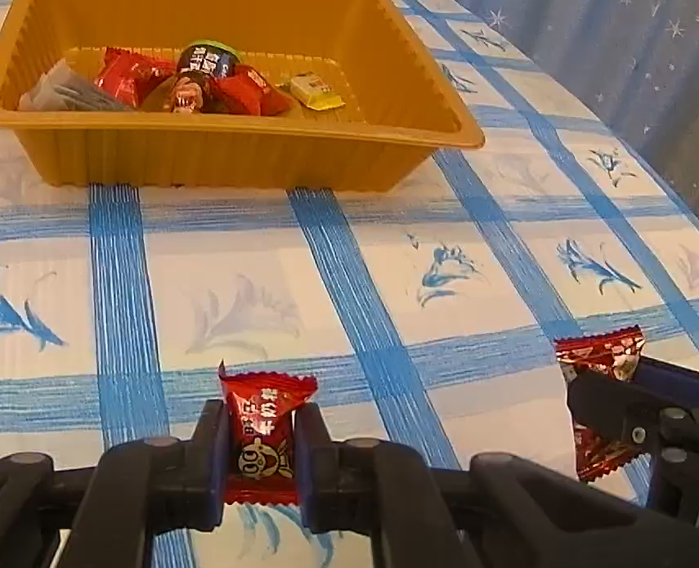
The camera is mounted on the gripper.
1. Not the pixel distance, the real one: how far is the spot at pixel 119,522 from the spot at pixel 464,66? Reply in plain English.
The spot at pixel 119,522 and the spot at pixel 464,66 are 22.1 in apart.
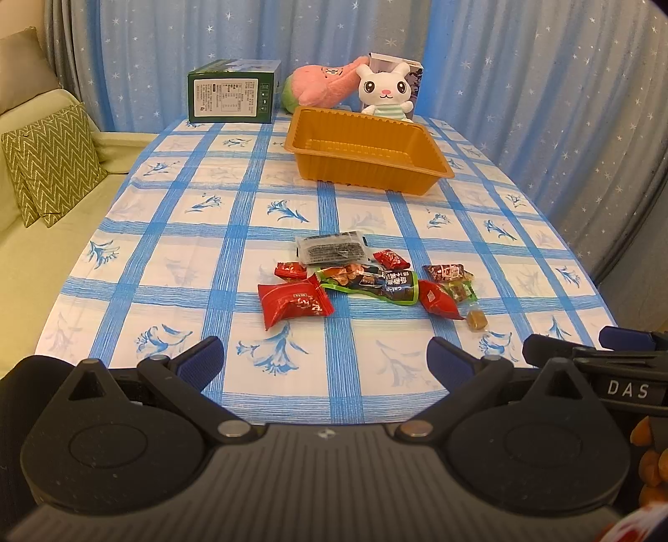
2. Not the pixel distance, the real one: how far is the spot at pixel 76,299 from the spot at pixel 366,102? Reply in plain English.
The spot at pixel 76,299 and the spot at pixel 366,102 are 27.2 in apart.
